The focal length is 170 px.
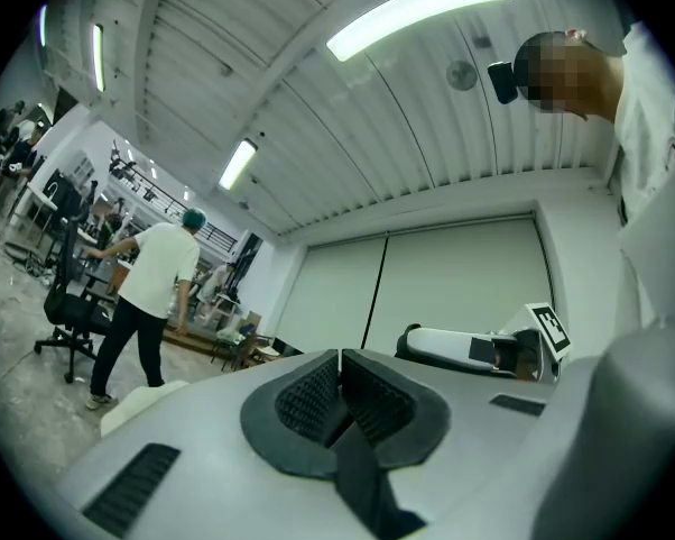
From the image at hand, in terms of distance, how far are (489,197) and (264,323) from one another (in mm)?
3619

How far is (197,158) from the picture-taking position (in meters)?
2.142

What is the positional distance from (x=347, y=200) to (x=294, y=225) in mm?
1486

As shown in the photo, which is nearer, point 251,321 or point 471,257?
point 471,257

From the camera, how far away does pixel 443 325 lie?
136.8 cm

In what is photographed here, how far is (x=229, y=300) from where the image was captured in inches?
132.24

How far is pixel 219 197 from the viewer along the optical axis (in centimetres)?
300.6

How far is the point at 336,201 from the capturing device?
8.000 ft

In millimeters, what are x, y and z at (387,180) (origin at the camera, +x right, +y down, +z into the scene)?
(602, -1083, 1850)

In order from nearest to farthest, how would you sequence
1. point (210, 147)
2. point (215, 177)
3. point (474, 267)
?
point (474, 267) → point (210, 147) → point (215, 177)

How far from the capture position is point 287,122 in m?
1.446

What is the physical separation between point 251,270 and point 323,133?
3.993 meters

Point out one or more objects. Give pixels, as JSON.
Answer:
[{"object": "thin black strap", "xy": [356, 474]}]

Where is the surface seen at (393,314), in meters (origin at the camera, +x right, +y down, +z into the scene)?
(0.586, 0.478, 1.718)

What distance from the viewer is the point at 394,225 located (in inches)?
82.95

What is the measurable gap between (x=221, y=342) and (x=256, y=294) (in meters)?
1.274

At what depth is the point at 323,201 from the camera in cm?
251.8

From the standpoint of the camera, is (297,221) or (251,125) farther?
(297,221)
